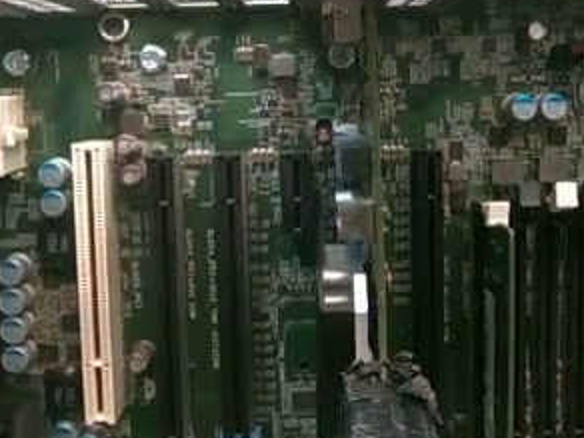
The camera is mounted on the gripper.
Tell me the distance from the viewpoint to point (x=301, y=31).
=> 243mm
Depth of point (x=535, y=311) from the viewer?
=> 251mm
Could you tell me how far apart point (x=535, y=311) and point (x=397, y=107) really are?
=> 79mm
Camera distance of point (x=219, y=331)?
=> 256mm
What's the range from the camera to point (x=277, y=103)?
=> 246mm
